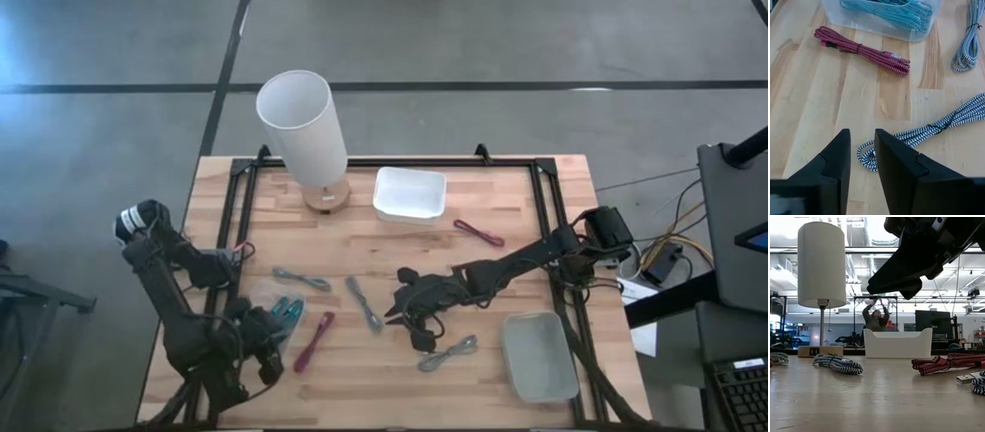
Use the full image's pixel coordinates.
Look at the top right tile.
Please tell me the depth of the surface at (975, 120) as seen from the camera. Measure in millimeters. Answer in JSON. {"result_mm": 226}
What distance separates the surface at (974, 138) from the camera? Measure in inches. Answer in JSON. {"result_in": 8.8}
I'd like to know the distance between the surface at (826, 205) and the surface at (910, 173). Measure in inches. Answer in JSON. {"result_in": 1.2}
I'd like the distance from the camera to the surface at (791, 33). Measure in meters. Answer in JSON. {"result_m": 0.325}
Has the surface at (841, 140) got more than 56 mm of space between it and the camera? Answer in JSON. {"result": true}
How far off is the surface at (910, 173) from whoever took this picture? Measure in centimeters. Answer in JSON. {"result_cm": 6.4}
